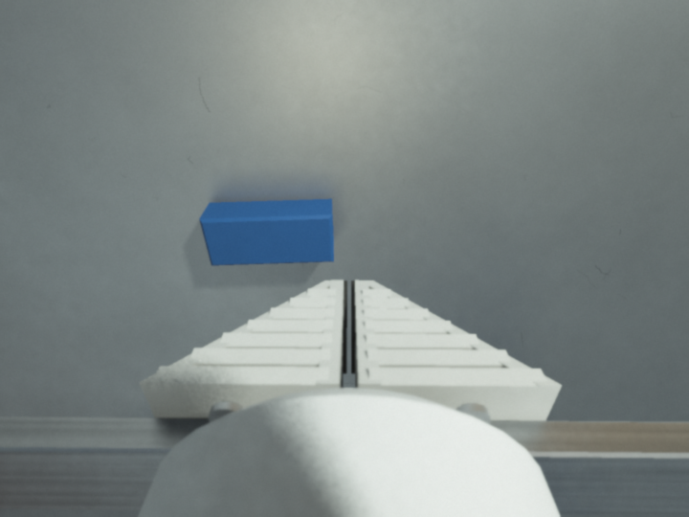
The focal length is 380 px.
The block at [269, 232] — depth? about 153mm
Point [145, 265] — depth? about 181mm
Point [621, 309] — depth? about 203mm
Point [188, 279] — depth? about 186mm
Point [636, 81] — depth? about 141mm
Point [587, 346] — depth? about 218mm
